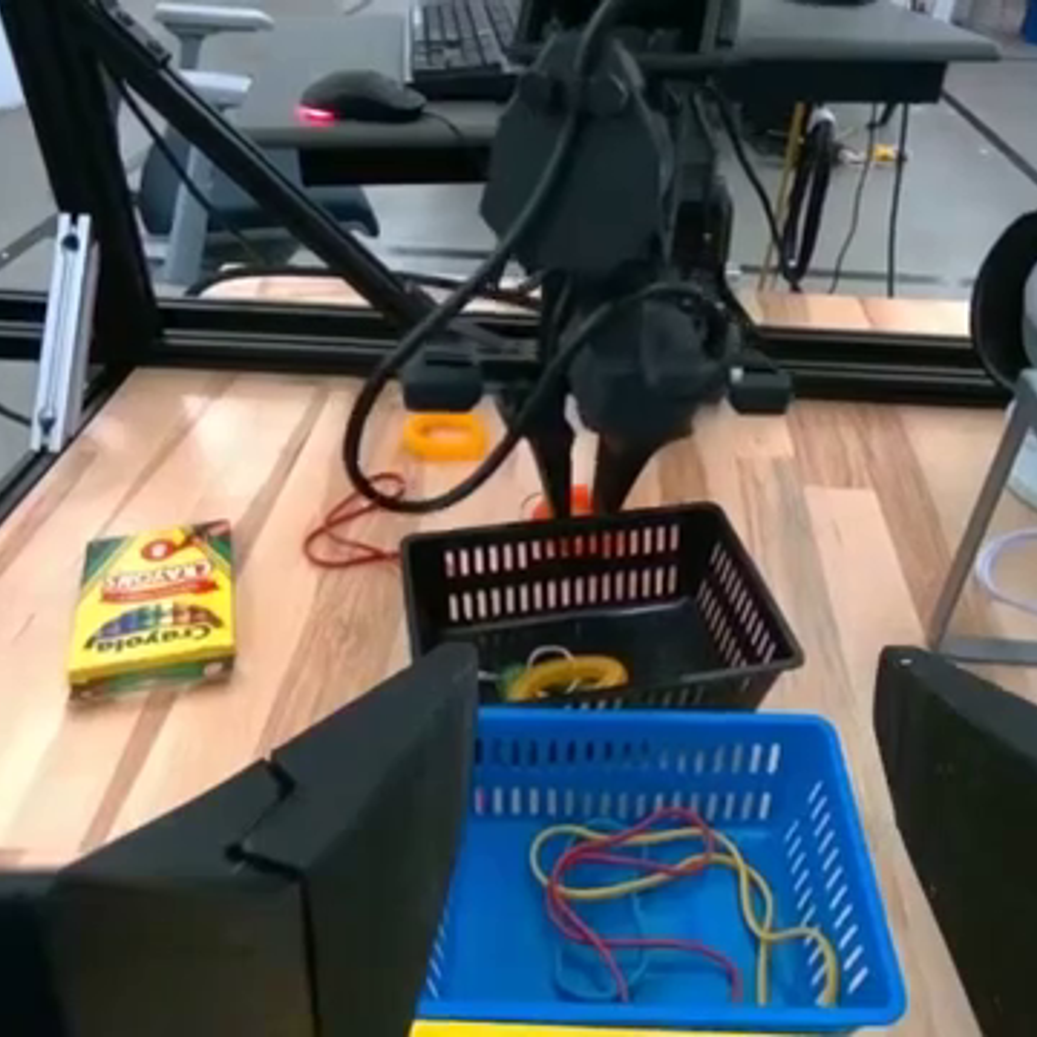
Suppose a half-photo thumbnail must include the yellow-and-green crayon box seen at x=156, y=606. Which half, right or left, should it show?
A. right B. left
B.
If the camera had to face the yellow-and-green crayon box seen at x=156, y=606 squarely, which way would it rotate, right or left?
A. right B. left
B.
